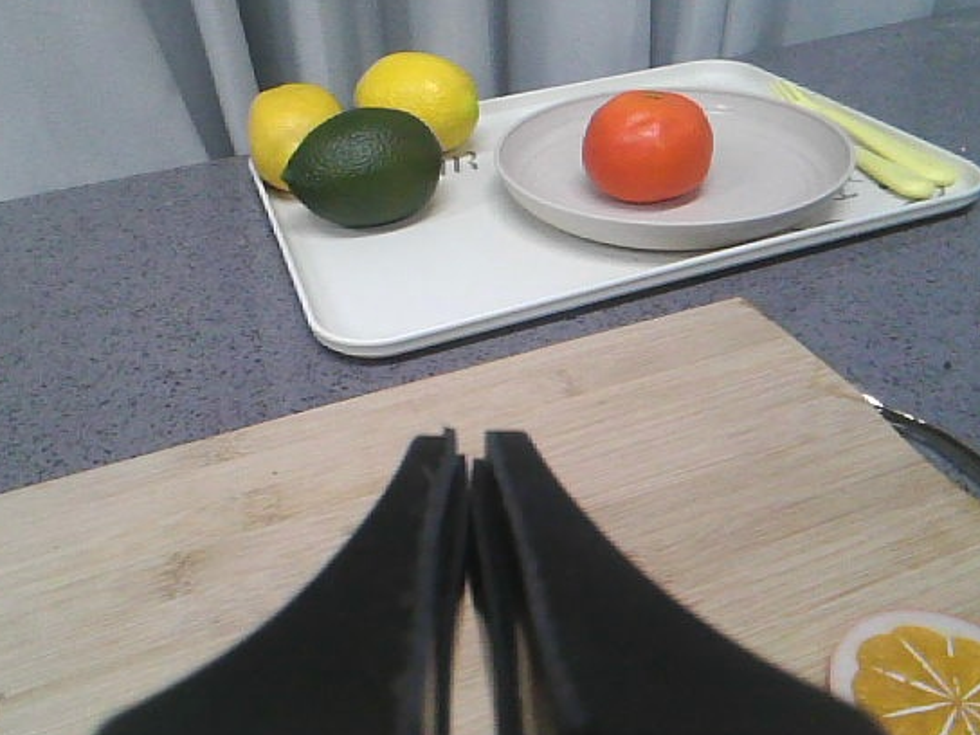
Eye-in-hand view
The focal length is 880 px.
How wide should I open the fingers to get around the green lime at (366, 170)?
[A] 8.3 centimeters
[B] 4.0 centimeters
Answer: A
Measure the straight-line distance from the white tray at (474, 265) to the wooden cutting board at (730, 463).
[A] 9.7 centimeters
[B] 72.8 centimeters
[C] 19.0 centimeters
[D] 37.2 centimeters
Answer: C
